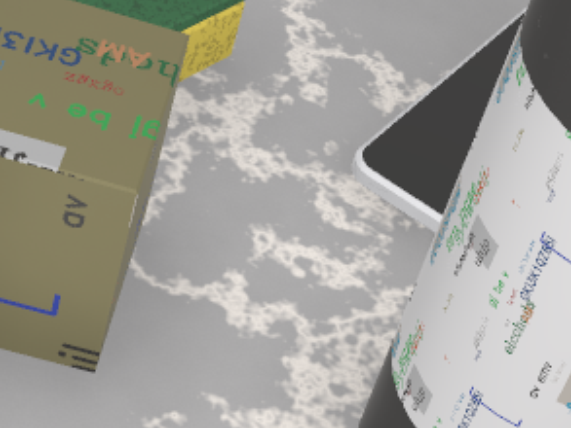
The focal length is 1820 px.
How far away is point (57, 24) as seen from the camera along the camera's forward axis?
20.53 inches

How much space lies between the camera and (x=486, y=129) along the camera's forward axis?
1.463 ft

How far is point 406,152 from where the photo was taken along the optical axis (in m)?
0.62

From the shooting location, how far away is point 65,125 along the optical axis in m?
0.49

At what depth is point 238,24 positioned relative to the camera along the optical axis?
63.5cm

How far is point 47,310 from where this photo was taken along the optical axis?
1.693ft

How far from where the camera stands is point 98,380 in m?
0.53

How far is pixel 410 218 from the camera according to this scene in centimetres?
60.9
